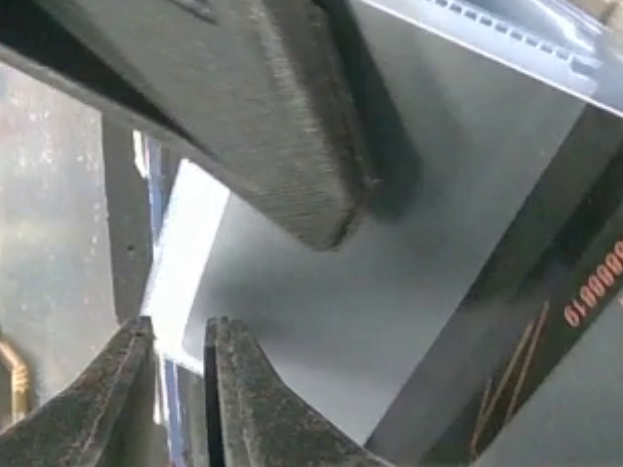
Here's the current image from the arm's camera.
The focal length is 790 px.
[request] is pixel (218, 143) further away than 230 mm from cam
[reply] nope
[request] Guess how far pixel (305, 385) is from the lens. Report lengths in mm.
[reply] approx. 151 mm
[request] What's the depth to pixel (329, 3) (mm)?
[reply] approx. 111 mm
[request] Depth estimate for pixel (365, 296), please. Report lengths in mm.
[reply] approx. 138 mm
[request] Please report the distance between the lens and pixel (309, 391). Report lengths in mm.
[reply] approx. 152 mm
